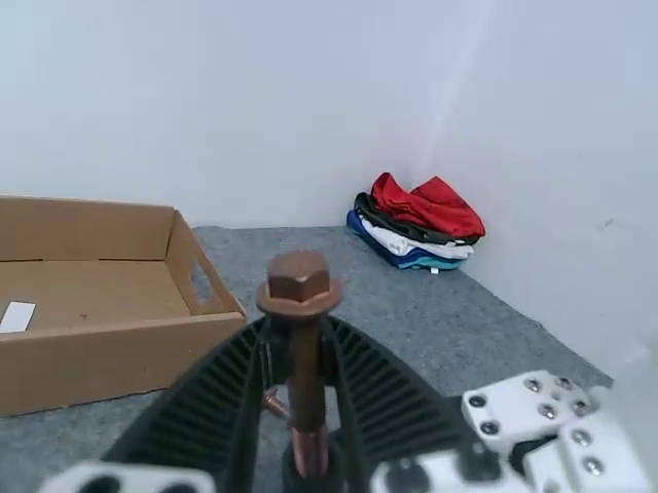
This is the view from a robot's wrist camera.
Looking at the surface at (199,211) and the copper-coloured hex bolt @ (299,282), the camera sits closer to the copper-coloured hex bolt @ (299,282).
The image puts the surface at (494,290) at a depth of 76 centimetres.
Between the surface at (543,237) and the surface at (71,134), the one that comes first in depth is the surface at (71,134).
